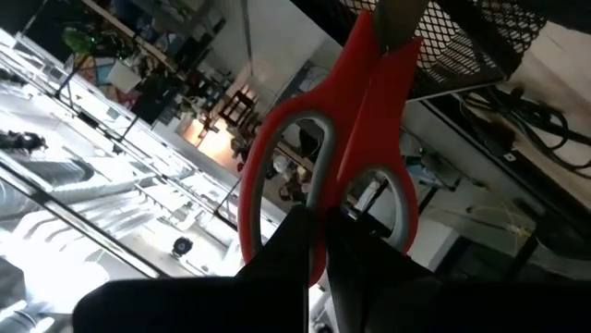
The camera is separated from point (37,220) by 2.54 m.
From the lens, the scissors near (337,147) are about 0.10 m away.
Point (18,255) sits 2.30 m from the camera.
The camera sees point (101,111) at a depth of 3.68 m.
The depth at point (105,102) is 3.62 m.
